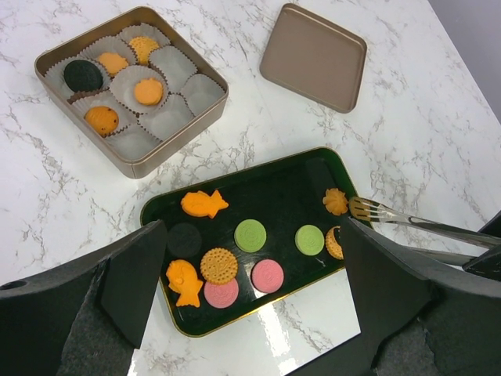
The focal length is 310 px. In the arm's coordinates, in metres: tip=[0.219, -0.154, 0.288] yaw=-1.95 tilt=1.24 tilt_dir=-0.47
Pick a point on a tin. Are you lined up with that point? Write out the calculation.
Tin: pixel (188, 133)
Going straight down, the gripper lands at: (200, 273)
Offset right in the picture ≈ -0.030 m
Offset up in the picture ≈ 0.183 m
Picture right, in the arm's axes = (cos(yaw), sin(yaw)) = (cos(-1.95), sin(-1.95)) = (-0.370, -0.929)
Picture up, in the arm's axes = (-sin(yaw), cos(yaw)) = (0.929, -0.370)
Move = offset right × picture right + offset up × picture up = -0.030 × (-0.370, -0.929) + 0.183 × (0.929, -0.370) = (0.181, -0.040) m
New position = tip + move = (0.219, -0.154) + (0.181, -0.040) = (0.400, -0.194) m
Distance to move = √(0.181² + (-0.040)²) = 0.185 m
Lined up (within 0.02 m)? 0.185 ≥ 0.02, so no
